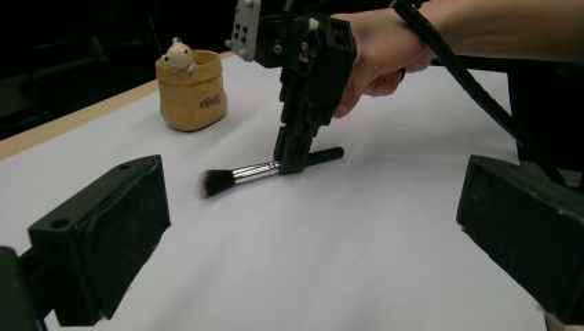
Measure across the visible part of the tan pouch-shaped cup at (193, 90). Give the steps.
Real size ≈ 7.2 cm
Edge pixels: (160, 95), (221, 86)
Size in pixels = √((221 - 160)² + (95 - 86)²) = 62 px
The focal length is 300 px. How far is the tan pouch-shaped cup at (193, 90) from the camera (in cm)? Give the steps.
Distance = focal length × real size / size in pixels = 300 × 7.2 / 62 = 34.8 cm
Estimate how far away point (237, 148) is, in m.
0.337
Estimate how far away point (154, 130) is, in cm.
37.2
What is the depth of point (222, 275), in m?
0.204
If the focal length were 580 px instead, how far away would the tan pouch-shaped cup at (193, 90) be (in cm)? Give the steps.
Distance = focal length × real size / size in pixels = 580 × 7.2 / 62 = 67.4 cm
